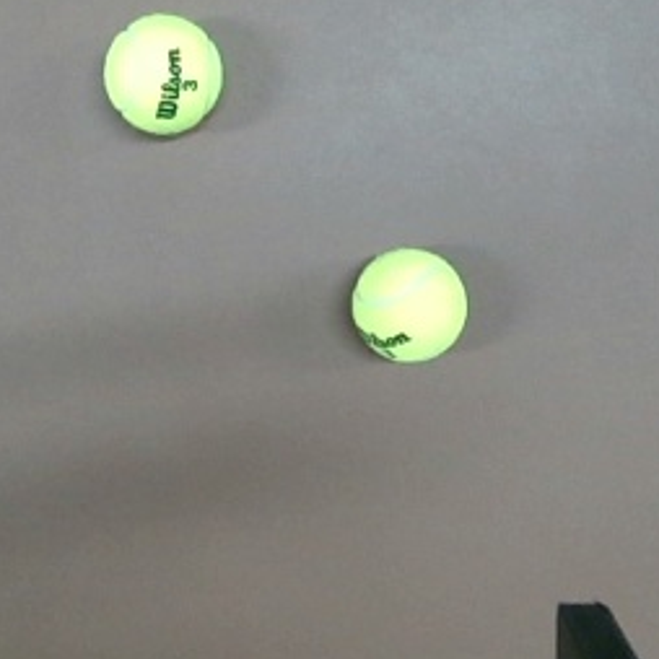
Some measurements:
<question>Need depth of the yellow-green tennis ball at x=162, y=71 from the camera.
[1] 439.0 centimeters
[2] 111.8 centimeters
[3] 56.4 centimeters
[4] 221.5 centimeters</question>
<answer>3</answer>
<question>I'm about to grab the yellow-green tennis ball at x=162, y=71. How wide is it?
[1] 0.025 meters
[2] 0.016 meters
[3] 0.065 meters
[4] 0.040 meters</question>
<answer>3</answer>
